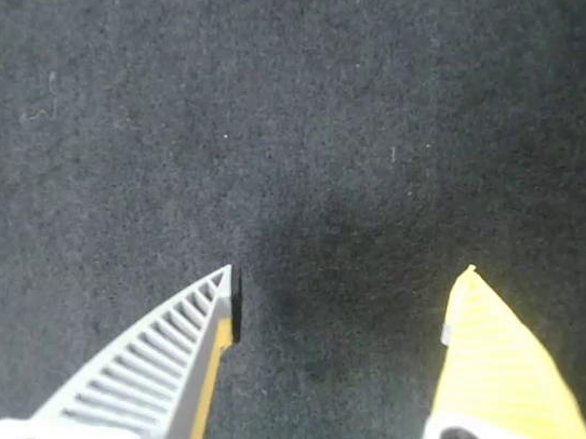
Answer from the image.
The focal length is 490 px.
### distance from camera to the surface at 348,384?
It's roughly 13.9 centimetres from the lens.

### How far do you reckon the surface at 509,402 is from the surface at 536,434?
Around 0.7 centimetres.

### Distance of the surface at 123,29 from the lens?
Around 13.4 centimetres.

